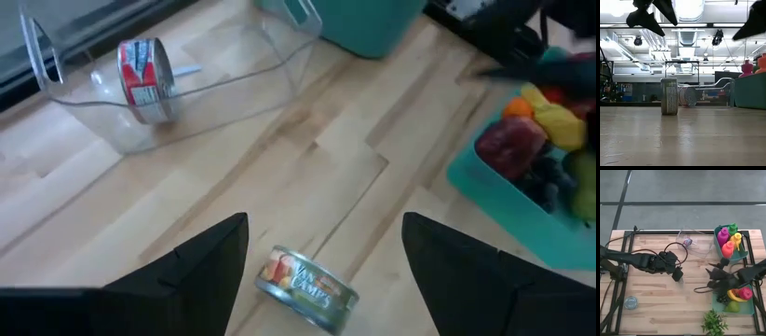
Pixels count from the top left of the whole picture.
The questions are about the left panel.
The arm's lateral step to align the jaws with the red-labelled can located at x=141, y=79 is 16 cm left.
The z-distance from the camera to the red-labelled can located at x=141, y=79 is 28 cm.
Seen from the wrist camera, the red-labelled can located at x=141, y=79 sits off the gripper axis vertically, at 4 cm up.
